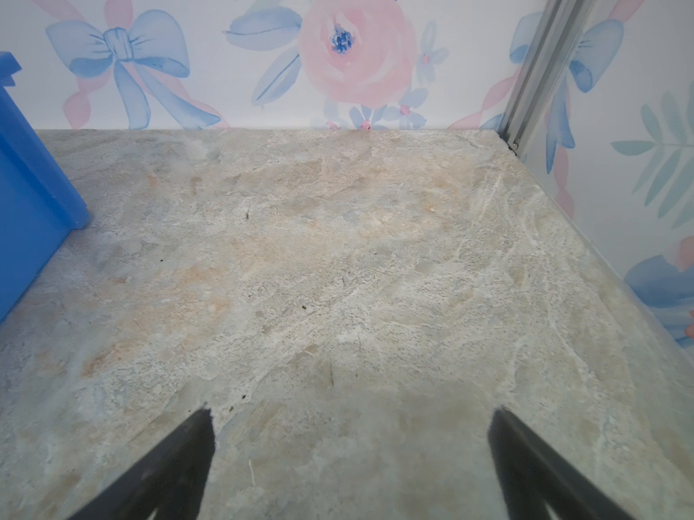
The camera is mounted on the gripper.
### Distance of pixel (506,359) from the lens? No need to be exact.
19cm

### Distance of pixel (300,464) from the lens? No need to be exact.
15cm

### Distance of pixel (489,188) from the lens? No need to be exact.
31cm

### Distance of pixel (224,93) from the lens? No need to be exact.
38cm

### Distance of pixel (35,135) from the lens? No need to be exact.
21cm

### Distance of pixel (325,406) from the lens? No need to be exact.
17cm

### Is pixel (347,321) more than 40cm from where the picture was taken?
no

